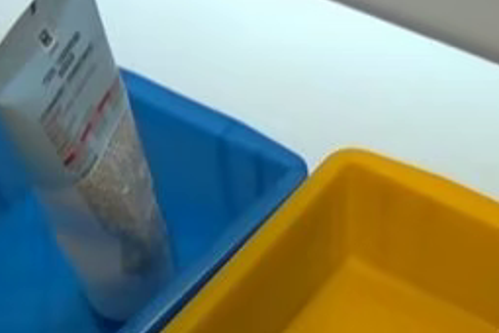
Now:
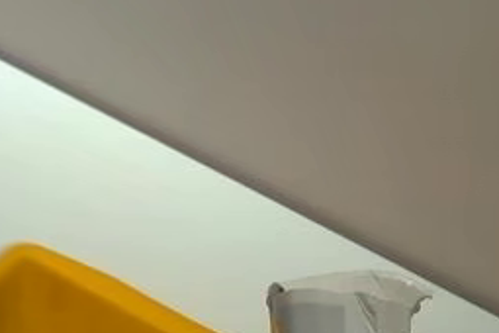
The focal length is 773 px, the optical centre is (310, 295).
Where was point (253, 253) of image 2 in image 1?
out of view
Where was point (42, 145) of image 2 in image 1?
[341, 66]
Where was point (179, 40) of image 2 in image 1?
out of view
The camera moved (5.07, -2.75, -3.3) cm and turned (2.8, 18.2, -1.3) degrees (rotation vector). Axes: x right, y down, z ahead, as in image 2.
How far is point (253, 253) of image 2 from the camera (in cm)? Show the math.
Match in image 1: out of view, so can't triangulate
Depth ≈ 54.9 cm
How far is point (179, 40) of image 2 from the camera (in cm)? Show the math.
Match in image 1: out of view, so can't triangulate
Depth ≈ 55.2 cm
